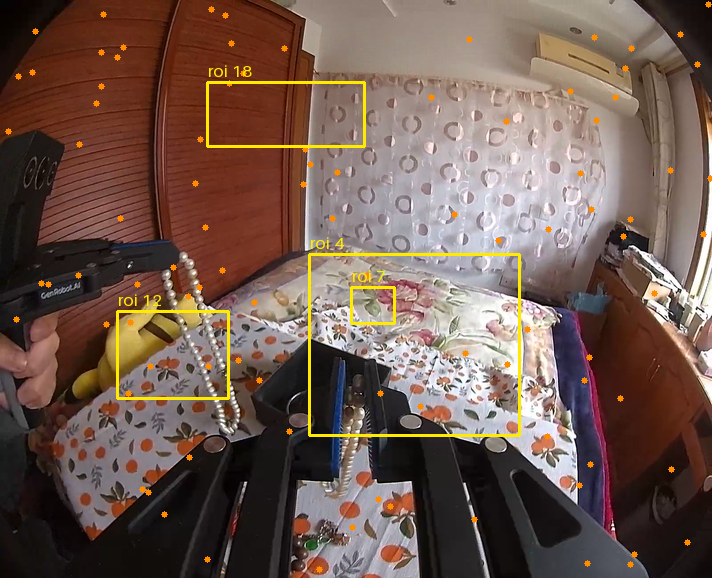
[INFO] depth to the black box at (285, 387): 14 in
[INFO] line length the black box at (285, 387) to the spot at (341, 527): 8 in
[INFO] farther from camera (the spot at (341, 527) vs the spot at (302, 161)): the spot at (302, 161)
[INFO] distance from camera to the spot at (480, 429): 12 in
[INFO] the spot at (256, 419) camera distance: 12 in
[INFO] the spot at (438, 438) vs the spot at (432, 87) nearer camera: the spot at (438, 438)
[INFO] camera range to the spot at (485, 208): 69 in
